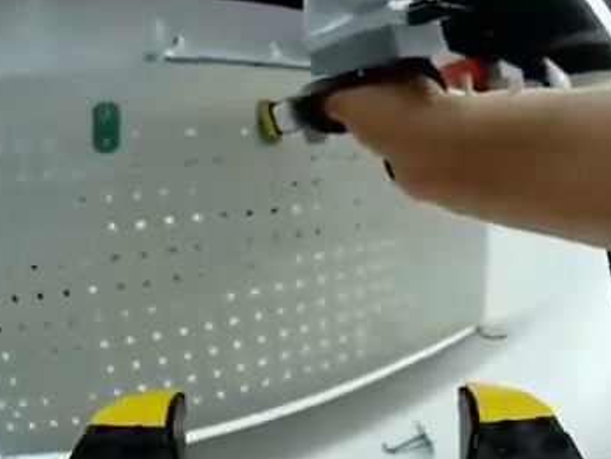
Q1. How far into the scene is the spot at (318,331), counting from the camera? Tell me briefly.
A1. That's 404 millimetres.

Q2. The spot at (601,39) and the spot at (427,336): which of them is farther from the lens? Tell me briefly.
A2. The spot at (601,39) is further away.

Q3. Give the depth of the spot at (153,384) relative to the camera. Tell me briefly.
A3. Roughly 318 millimetres from the viewpoint.

Q4. Please estimate how far the spot at (167,132) lies from the spot at (427,336). Tell me briefly.
A4. roughly 427 millimetres

Q5. Next: depth of the spot at (416,294) minus depth of the spot at (167,132). Tell me briefly.
A5. About 174 millimetres further away.

Q6. Distance of the spot at (492,347) from the lens? Tell me briefly.
A6. 496 millimetres or so.

Q7. Any idea how far the spot at (318,331) is from the spot at (492,347)? Tell me briefly.
A7. Around 291 millimetres, point to point.

